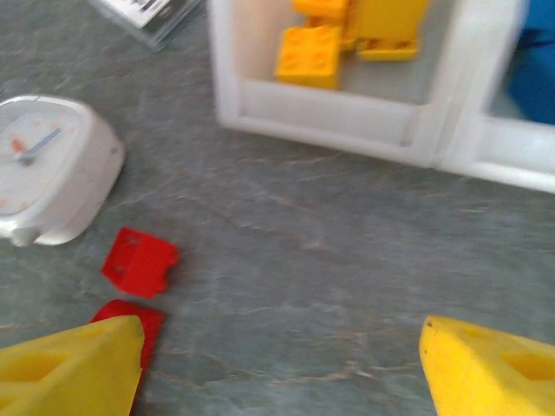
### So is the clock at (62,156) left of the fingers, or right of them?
left

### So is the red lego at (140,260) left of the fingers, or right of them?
left

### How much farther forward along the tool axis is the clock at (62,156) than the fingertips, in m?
~0.129 m

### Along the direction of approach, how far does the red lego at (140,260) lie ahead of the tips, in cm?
~7.8 cm

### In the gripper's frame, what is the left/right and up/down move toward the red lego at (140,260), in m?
left 0.074 m; down 0.031 m

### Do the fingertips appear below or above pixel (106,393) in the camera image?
above

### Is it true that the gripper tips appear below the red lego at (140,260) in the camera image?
yes

